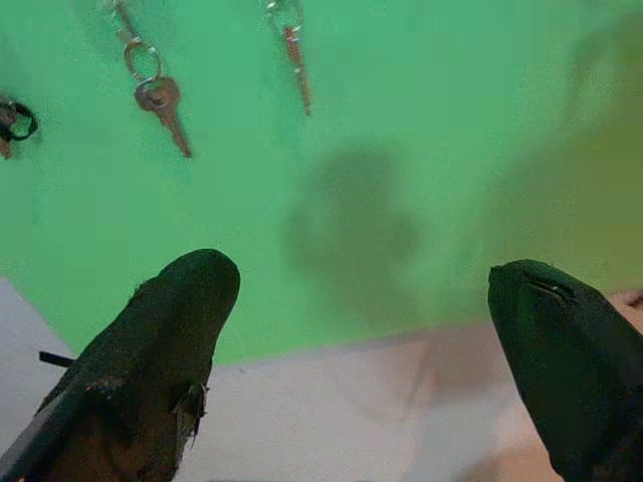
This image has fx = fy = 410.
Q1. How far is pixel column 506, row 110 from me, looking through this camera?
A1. Roughly 249 mm.

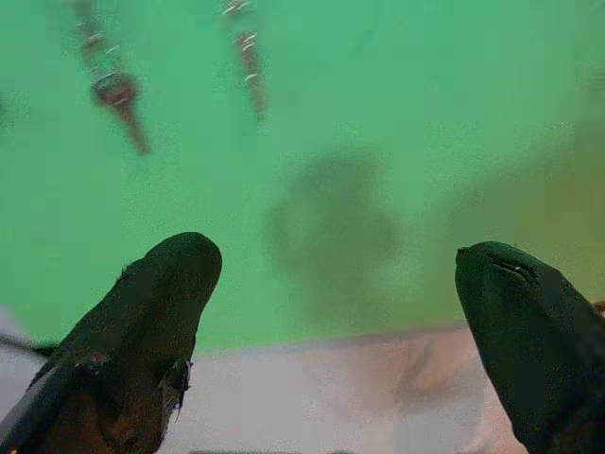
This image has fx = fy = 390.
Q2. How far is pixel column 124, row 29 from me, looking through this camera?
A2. Roughly 218 mm.

